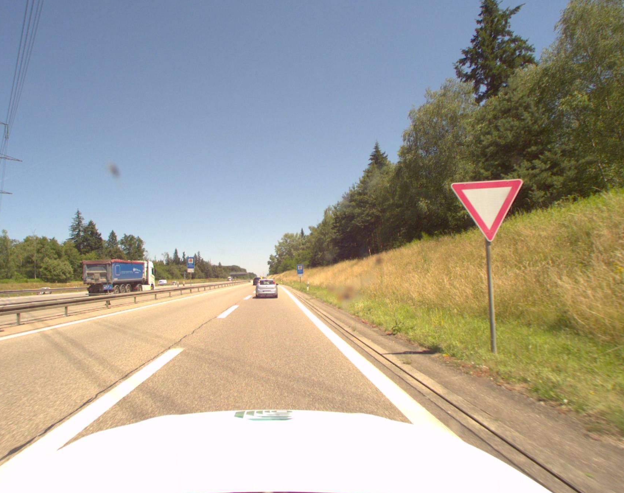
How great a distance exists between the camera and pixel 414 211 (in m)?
36.4

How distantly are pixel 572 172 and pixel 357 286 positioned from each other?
12.0 metres

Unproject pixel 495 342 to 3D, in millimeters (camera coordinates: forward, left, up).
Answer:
(6875, -3211, -1734)

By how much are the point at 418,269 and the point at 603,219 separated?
22.6ft

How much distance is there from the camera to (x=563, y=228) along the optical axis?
41.4 ft

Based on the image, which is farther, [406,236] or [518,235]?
[406,236]

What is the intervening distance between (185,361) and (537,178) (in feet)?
66.2

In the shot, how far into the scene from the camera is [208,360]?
6.48 metres

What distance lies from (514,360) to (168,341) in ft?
23.4

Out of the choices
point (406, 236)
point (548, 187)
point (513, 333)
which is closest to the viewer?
point (513, 333)

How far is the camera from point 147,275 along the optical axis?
123 feet

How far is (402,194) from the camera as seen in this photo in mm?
39341

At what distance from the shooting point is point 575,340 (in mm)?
6264

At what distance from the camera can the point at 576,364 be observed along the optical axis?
5720 millimetres

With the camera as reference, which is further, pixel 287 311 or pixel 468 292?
pixel 287 311

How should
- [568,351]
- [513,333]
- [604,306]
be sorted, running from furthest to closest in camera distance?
[513,333], [604,306], [568,351]

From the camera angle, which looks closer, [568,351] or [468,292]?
[568,351]

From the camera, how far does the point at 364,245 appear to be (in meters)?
66.0

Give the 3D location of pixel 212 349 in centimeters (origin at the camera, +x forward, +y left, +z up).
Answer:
(738, 219, -221)

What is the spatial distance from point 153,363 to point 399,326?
5818 mm

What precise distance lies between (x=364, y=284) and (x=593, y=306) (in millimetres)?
14894

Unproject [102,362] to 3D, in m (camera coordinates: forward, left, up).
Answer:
(6.11, 3.97, -2.15)

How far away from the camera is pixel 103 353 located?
7024 millimetres
